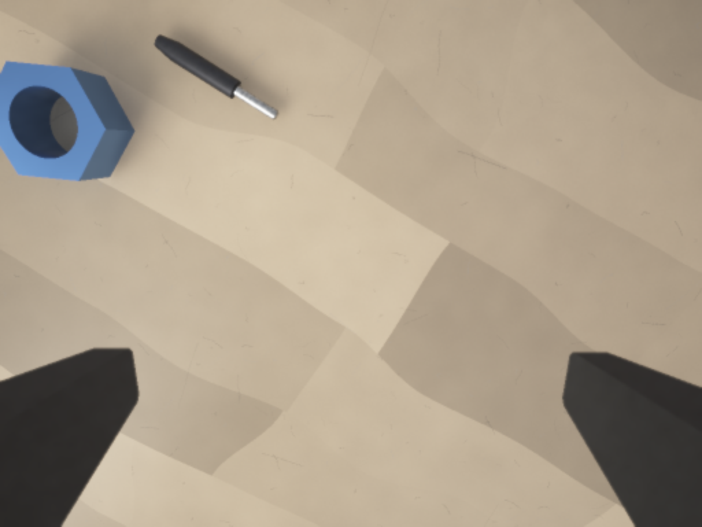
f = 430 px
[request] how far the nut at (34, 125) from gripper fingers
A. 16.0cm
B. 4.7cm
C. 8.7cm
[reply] A
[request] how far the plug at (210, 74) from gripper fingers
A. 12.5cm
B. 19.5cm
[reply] A
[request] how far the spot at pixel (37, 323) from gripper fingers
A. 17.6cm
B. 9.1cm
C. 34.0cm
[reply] A
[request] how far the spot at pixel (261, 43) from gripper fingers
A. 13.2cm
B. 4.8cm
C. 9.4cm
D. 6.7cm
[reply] A
